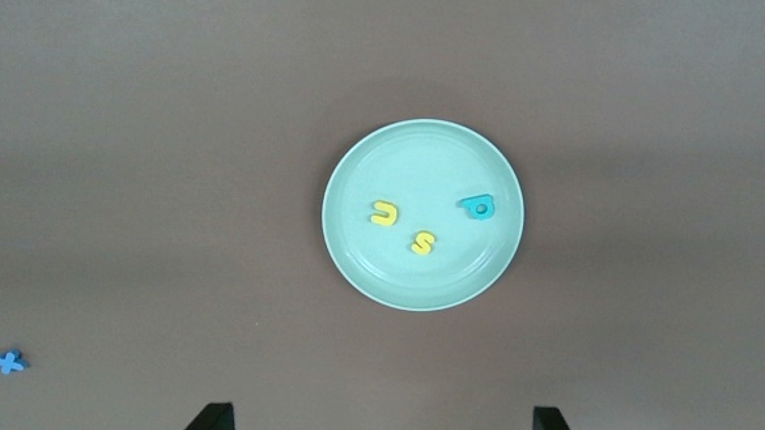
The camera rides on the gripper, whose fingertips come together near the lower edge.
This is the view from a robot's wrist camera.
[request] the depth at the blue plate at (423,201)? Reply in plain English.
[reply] Roughly 20.0 inches from the viewpoint.
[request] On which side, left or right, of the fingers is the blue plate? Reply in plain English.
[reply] Right.
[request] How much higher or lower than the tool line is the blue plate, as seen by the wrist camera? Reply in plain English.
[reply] Just 2.0 inches up.
